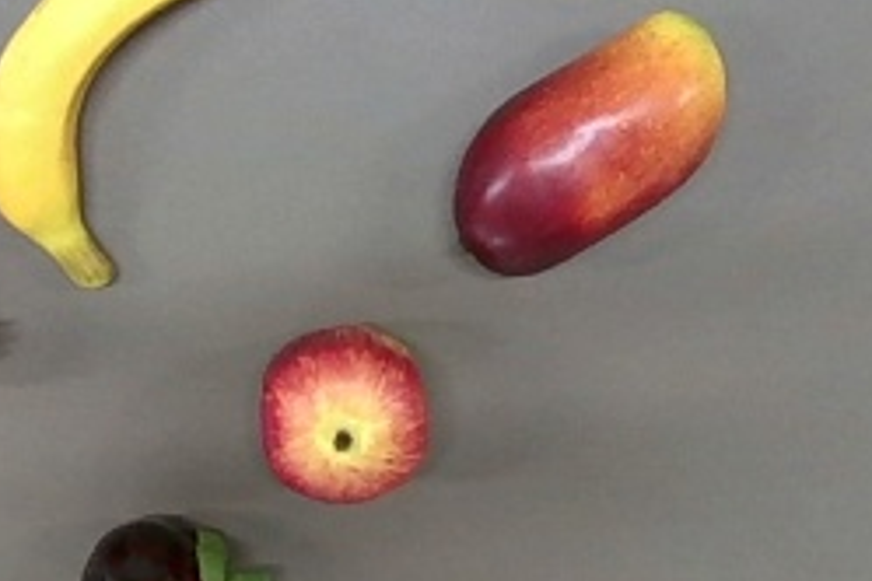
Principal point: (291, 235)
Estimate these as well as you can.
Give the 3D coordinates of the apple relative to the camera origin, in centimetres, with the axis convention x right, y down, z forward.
(2.1, 7.0, 52.0)

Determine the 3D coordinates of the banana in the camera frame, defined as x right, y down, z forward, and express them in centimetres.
(-8.7, -7.4, 52.1)

